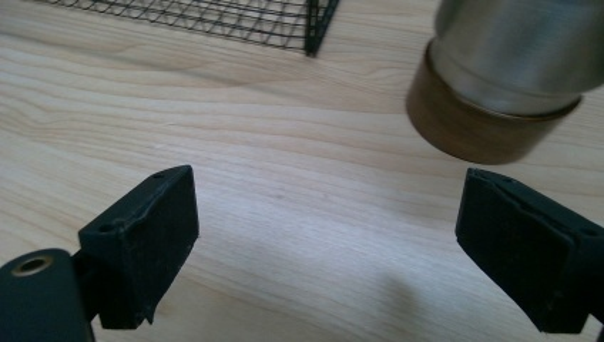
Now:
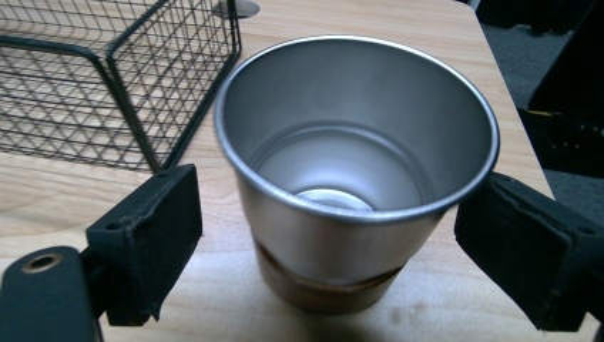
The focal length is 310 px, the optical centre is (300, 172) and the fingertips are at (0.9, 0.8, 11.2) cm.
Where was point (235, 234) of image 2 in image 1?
[387, 102]
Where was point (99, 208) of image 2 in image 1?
[260, 73]
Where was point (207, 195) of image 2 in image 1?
[352, 72]
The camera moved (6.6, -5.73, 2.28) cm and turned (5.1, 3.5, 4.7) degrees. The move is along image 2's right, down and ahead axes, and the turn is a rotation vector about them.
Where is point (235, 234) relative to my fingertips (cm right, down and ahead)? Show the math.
In image 1: (387, 102)
Lens distortion: small
Corrected for the turn = (387, 102) rotated by (-5.1, -3.5, -4.7) degrees = (361, 125)
Disparity in x = 361 - 235 = 126 px
Pixels from centre = 361 - 300 = 61 px
Depth = (focal length · move right - pixels from centre · move ahead) / disparity = (310 · 6.6 - 61 · 2.28) / 126 = (2046 - 139.08) / 126 = 1906.92 / 126 = 15.1 cm
Right of the camera = (x - centre x) · depth / focal length = (235 - 300) · 15.1 / 310 = -3.2 cm
Down from the camera = (y - centre y) · depth / focal length = (234 - 172) · 15.1 / 310 = 3.0 cm
Offset = (right, down, depth) - fingertips = (-3.2, 3.0, 15.1) - (0.9, 0.8, 11.2) = (-4.1, 2.2, 3.9) cm
Between the fingers? no
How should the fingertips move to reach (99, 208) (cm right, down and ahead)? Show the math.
In image 1: (260, 73)
Lens distortion: small
Corrected for the turn = (260, 73) rotated by (-5.1, -3.5, -4.7) degrees = (235, 106)
Disparity in x = 235 - 99 = 136 px
Pixels from centre = 235 - 300 = -65 px
Depth = (focal length · move right - pixels from centre · move ahead) / disparity = (310 · 6.6 - (-65) · 2.28) / 136 = (2046 - (-148.2)) / 136 = 2194.2 / 136 = 16.1 cm
Right of the camera = (x - centre x) · depth / focal length = (99 - 300) · 16.1 / 310 = -10.4 cm
Down from the camera = (y - centre y) · depth / focal length = (208 - 172) · 16.1 / 310 = 1.9 cm
Offset = (right, down, depth) - fingertips = (-10.4, 1.9, 16.1) - (0.9, 0.8, 11.2) = (-11.3, 1.1, 4.9) cm
Between the fingers? no
